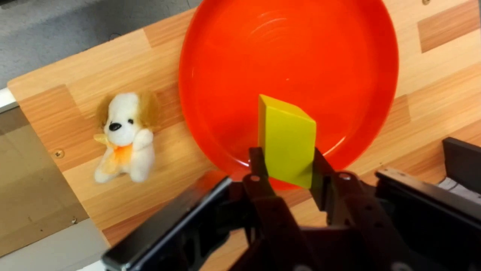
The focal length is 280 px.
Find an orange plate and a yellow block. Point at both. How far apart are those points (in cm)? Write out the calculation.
Orange plate: pixel (287, 57), depth ≈ 21.9 cm
Yellow block: pixel (290, 144), depth ≈ 15.6 cm
Gap across the image ≈ 6.8 cm
Depth gap = 21.9 - 15.6 = 6.3 cm
Straight-line distance = √(gap across the image² + depth gap²) = √(6.8² + 6.3²) = 9.3 cm
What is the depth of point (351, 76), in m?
0.227
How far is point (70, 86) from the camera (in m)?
0.209
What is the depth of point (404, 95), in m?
0.249
